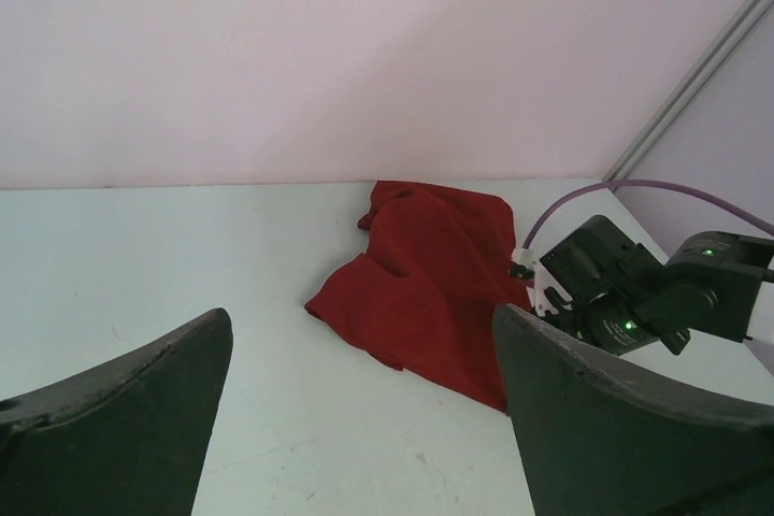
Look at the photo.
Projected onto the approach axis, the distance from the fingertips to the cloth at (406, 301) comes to 24 centimetres.
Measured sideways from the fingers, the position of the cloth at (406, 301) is 6 centimetres to the right.
